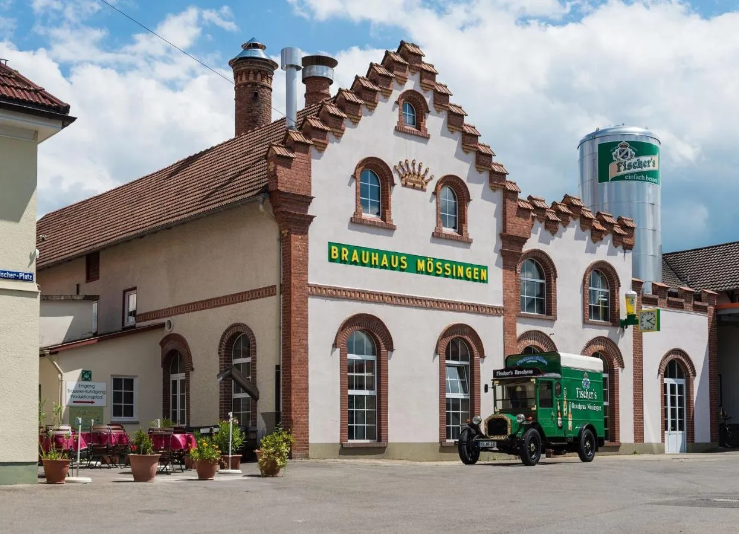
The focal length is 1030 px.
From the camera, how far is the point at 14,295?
17859 millimetres

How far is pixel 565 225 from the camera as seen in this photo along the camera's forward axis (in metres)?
33.2

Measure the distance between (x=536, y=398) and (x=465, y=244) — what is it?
600 cm

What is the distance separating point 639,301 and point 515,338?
22.1 ft

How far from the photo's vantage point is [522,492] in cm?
1756

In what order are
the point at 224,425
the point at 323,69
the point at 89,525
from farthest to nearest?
the point at 323,69, the point at 224,425, the point at 89,525

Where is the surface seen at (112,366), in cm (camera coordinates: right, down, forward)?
(-712, 276, 2866)

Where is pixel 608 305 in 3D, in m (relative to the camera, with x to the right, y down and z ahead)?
(8.00, 1.28, 34.66)

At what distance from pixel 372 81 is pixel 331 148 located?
8.95 ft

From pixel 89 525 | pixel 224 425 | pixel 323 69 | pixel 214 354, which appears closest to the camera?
pixel 89 525

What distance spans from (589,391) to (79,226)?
19387 mm

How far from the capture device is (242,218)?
89.9ft

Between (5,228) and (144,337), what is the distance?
12.0 m

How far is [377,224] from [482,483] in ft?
32.5

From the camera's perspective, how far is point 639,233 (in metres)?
40.6

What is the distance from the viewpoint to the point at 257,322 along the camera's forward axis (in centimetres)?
2647

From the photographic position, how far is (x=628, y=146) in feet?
136

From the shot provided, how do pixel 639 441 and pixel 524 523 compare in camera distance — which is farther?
pixel 639 441

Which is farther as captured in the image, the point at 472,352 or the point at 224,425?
the point at 472,352

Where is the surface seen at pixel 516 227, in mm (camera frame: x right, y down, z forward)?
(4399, -1184, 31031)

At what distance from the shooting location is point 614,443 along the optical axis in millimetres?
33531

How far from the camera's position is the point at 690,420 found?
120 ft

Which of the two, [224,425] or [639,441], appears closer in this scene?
[224,425]
